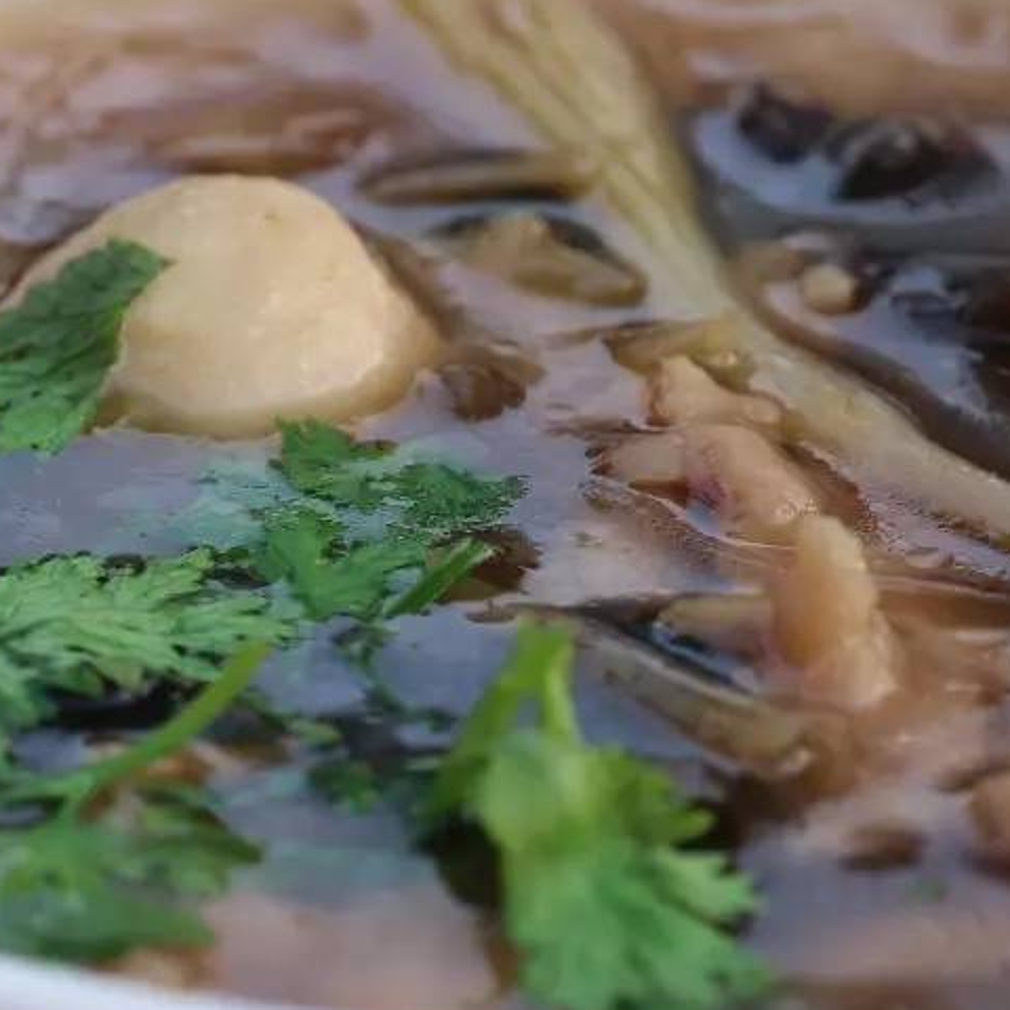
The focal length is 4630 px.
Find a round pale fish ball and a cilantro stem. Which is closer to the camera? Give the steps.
Round pale fish ball: at (251, 308), depth ≈ 31.5 cm
Cilantro stem: at (93, 773), depth ≈ 26.2 cm
Depths: 26.2 < 31.5
Answer: cilantro stem
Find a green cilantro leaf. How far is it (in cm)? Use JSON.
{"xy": [596, 863], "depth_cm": 25.0}
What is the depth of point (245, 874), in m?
0.259
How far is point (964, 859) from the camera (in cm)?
26.6
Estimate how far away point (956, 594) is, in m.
0.296
